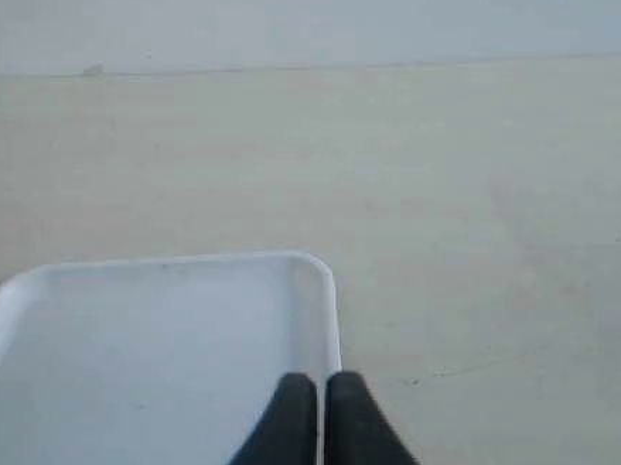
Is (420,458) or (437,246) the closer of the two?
(420,458)

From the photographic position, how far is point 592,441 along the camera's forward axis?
1.078ft

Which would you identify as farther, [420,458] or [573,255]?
[573,255]

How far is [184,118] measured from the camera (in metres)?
0.64

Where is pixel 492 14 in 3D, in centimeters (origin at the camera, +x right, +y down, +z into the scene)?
(17.8, -21.3, 68.0)

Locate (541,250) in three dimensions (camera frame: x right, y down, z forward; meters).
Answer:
(0.150, 0.012, 0.451)

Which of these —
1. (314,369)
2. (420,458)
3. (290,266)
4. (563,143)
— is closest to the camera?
(420,458)

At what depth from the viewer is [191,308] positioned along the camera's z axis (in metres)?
0.42

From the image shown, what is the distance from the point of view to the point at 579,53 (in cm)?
70.3

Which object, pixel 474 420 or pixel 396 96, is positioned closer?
pixel 474 420

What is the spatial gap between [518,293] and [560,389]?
7.7 cm

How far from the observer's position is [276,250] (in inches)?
18.03

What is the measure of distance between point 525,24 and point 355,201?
1.009 feet

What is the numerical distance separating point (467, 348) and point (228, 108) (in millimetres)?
366

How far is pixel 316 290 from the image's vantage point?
1.390ft

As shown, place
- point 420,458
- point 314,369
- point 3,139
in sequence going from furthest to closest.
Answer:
point 3,139, point 314,369, point 420,458

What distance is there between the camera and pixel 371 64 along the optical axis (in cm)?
71.4

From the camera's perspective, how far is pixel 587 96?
635 mm

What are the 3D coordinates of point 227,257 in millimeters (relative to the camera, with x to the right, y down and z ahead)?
(-54, 16, 451)

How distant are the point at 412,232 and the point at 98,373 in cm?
22.1

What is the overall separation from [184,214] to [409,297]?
184 millimetres

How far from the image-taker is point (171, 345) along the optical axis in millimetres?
397

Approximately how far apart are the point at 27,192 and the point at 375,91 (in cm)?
32.5
